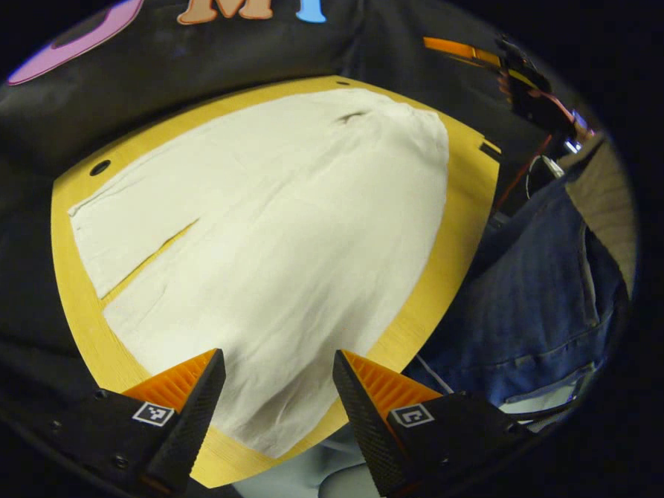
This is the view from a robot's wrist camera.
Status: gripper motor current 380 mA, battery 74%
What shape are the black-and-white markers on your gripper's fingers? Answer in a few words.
Roughly square
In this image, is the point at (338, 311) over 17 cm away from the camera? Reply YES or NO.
YES
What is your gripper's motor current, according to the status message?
My gripper's motor current is 380 mA.
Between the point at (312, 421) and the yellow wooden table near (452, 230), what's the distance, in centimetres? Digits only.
30.2
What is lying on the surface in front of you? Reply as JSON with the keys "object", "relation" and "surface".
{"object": "white garment", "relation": "on", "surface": "yellow table"}
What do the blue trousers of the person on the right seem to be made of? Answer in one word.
Denim
